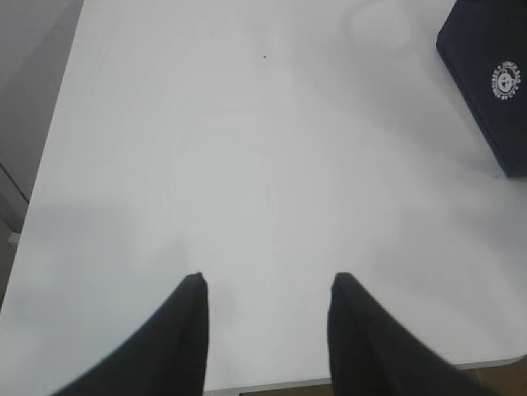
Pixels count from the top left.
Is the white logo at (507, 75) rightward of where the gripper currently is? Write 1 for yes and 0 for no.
1
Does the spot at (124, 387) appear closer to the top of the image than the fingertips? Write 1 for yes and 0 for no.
0.
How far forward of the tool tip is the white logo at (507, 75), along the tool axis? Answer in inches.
About 13.1 inches.
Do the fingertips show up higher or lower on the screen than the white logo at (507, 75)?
Lower.
